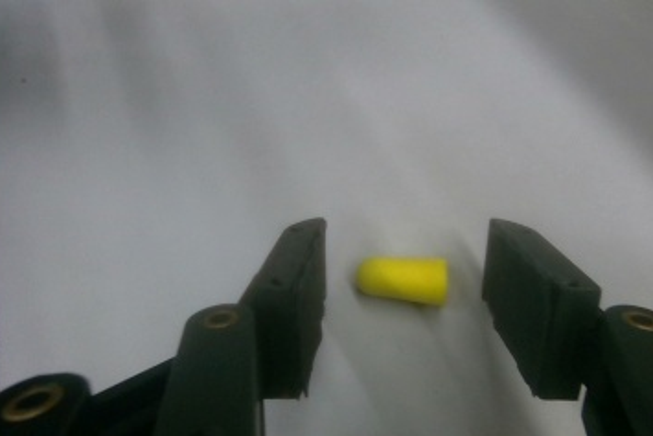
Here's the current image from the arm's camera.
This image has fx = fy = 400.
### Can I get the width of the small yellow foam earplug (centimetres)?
Approx. 1.1 cm

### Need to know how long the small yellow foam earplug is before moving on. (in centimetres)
Approx. 2.5 cm

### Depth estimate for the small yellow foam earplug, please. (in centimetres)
Approx. 10.2 cm

